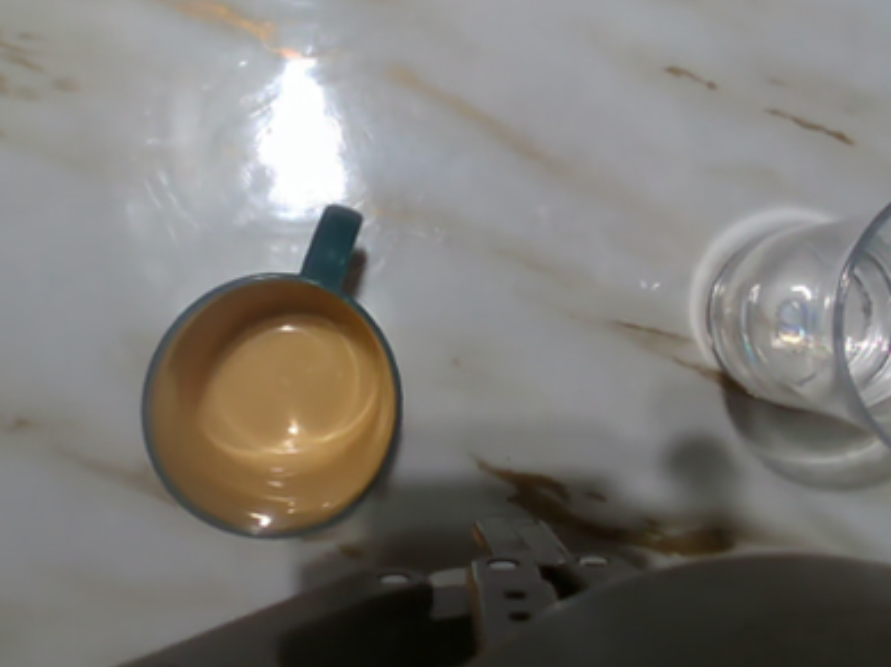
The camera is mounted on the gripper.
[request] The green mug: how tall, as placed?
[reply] It stands 96 mm high.
